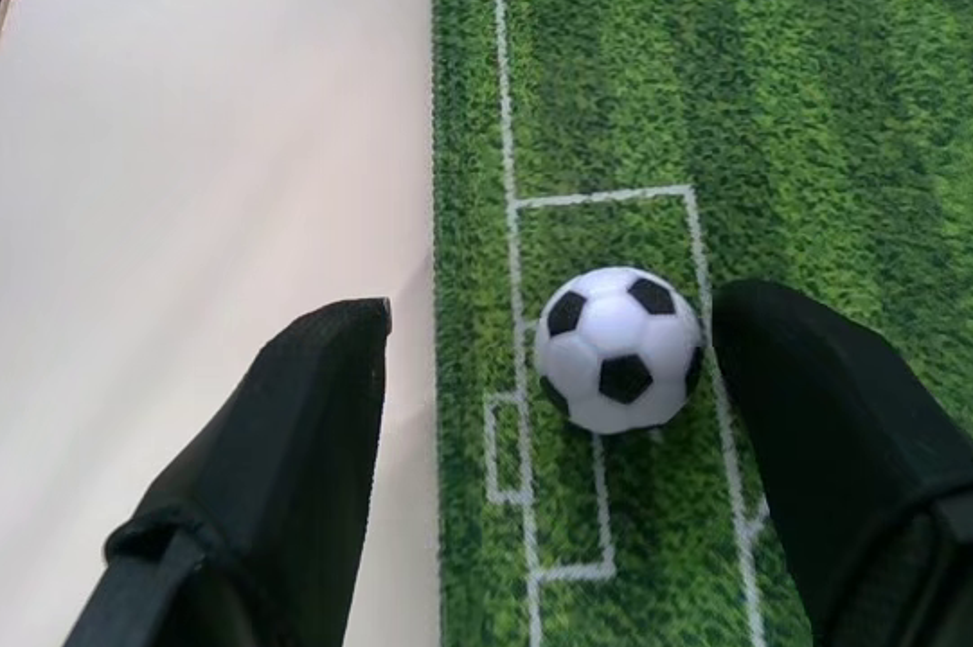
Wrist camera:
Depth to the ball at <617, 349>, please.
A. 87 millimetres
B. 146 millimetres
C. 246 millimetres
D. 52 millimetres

A. 87 millimetres

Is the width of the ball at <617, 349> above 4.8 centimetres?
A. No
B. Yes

A. No

